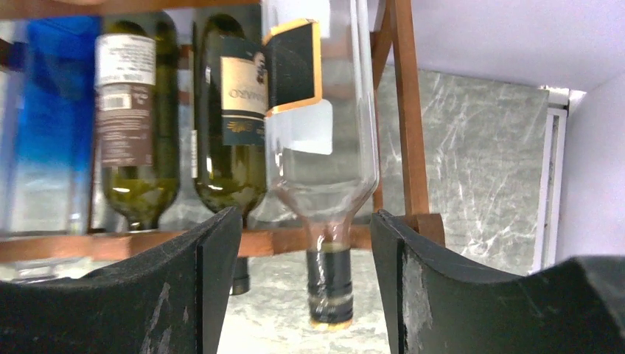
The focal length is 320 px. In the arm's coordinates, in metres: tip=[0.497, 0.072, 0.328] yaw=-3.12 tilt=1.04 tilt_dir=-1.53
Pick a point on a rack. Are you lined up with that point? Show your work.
Rack: at (263, 243)
Spot straight below the gripper: (312, 219)
Offset right in the image ≈ -0.033 m
Offset up in the image ≈ -0.014 m
Image right, in the arm's axes = (cos(yaw), sin(yaw)) = (cos(-3.12), sin(-3.12)) = (-1.000, -0.022)
Image up, in the arm's axes = (-sin(yaw), cos(yaw)) = (0.022, -1.000)
Move = offset right * image right + offset up * image up = -0.033 * (-1.000, -0.022) + (-0.014) * (0.022, -1.000) = (0.033, 0.015) m
Target = tip + move = (0.497, 0.072) + (0.033, 0.015) = (0.530, 0.087) m
Length of the move = sqrt(0.033^2 + 0.015^2) = 0.036 m
Lined up (within 0.02 m)? 0.036 >= 0.02, so no
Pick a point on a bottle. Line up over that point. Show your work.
Bottle: at (137, 42)
Spot straight below the gripper: (312, 219)
Offset right in the image ≈ -0.172 m
Offset up in the image ≈ 0.170 m
Image right, in the arm's axes = (cos(yaw), sin(yaw)) = (cos(-3.12), sin(-3.12)) = (-1.000, -0.022)
Image up, in the arm's axes = (-sin(yaw), cos(yaw)) = (0.022, -1.000)
Move = offset right * image right + offset up * image up = -0.172 * (-1.000, -0.022) + 0.170 * (0.022, -1.000) = (0.176, -0.166) m
Target = tip + move = (0.497, 0.072) + (0.176, -0.166) = (0.673, -0.094) m
Length of the move = sqrt(0.176^2 + (-0.166)^2) = 0.242 m
Lined up before the move (within 0.02 m)? 0.242 >= 0.02, so no
